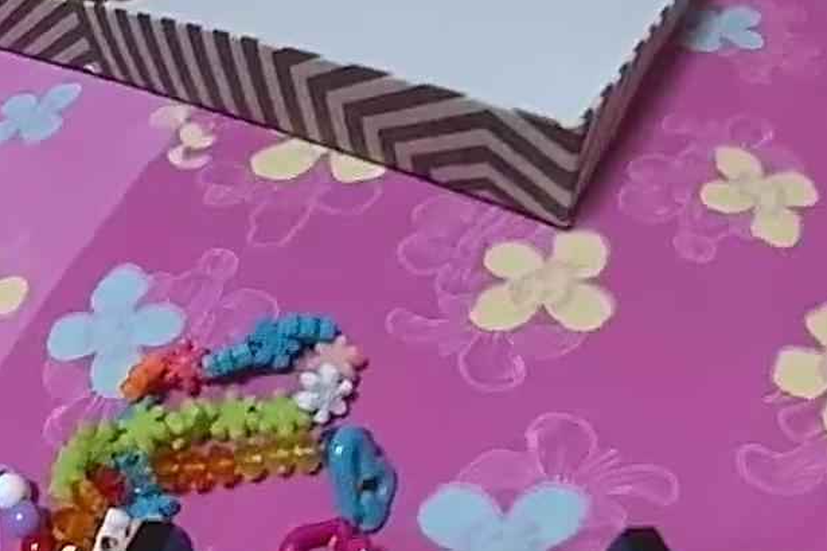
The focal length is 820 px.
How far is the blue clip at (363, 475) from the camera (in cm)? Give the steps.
True size ≈ 2.3 cm
Edge pixels: (351, 425), (376, 530)
Apparent size = sqrt((376 - 351)^2 + (530 - 425)^2) = 108 px
Distance = focal length * true size / apparent size = 820 * 2.3 / 108 = 17.5 cm
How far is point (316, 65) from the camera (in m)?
0.219
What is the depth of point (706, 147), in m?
0.241
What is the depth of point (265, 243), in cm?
22.9
